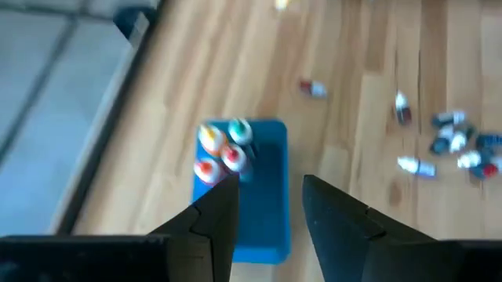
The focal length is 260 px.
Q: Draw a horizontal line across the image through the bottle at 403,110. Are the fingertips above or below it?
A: below
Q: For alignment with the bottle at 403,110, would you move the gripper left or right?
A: right
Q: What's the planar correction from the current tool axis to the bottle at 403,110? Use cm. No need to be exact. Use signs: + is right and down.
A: 22, 3
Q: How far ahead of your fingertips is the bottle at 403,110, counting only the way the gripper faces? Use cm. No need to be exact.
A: 29
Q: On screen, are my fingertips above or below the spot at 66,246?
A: above
